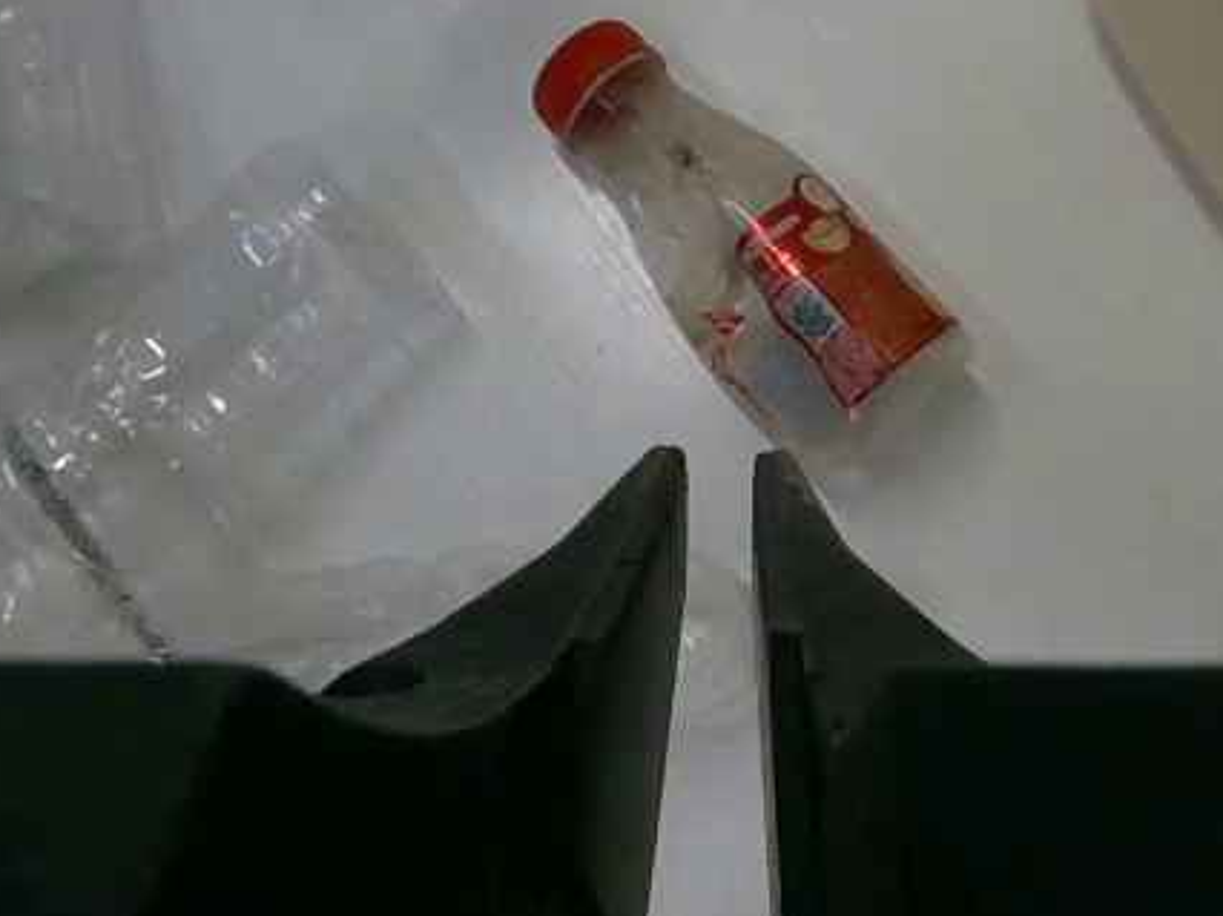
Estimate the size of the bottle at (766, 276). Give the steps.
Physical size ~ 14.7 cm
Opposite edges: (554, 53), (902, 419)
Apparent size = sqrt((902 - 554)**2 + (419 - 53)**2) = 505 px
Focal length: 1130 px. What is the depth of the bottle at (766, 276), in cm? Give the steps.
Depth = focal length * physical size / apparent size = 1130 * 14.7 / 505 = 32.9 cm
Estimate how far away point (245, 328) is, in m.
0.354
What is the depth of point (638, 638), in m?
0.104
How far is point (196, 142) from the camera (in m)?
0.366
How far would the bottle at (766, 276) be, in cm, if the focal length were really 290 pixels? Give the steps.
Depth = focal length * physical size / apparent size = 290 * 14.7 / 505 = 8.4 cm
